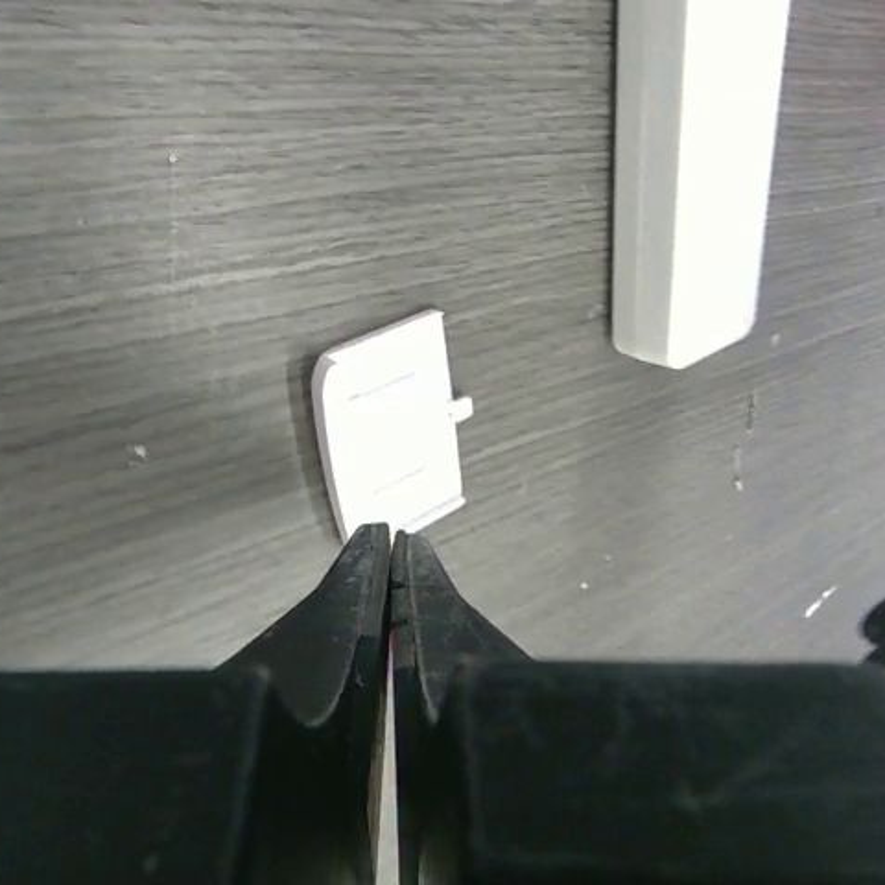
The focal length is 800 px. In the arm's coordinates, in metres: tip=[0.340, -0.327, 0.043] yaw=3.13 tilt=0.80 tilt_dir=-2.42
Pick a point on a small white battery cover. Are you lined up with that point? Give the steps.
Small white battery cover: pixel (393, 441)
Where the gripper would land, going straight down: (310, 495)
Gap right in the image ≈ 0.021 m
Gap up in the image ≈ 0.008 m
Image right, in the arm's axes = (cos(yaw), sin(yaw)) = (cos(3.13), sin(3.13)) = (-1.000, 0.012)
Image up, in the arm's axes = (-sin(yaw), cos(yaw)) = (-0.012, -1.000)
Move = gap right · image right + gap up · image up = 0.021 · (-1.000, 0.012) + 0.008 · (-0.012, -1.000) = (-0.021, -0.008) m
New position = tip + move = (0.340, -0.327) + (-0.021, -0.008) = (0.319, -0.335) m
Distance to move = √((-0.021)² + (-0.008)²) = 0.022 m
Lined up (within 0.02 m)? 0.022 ≥ 0.02, so no
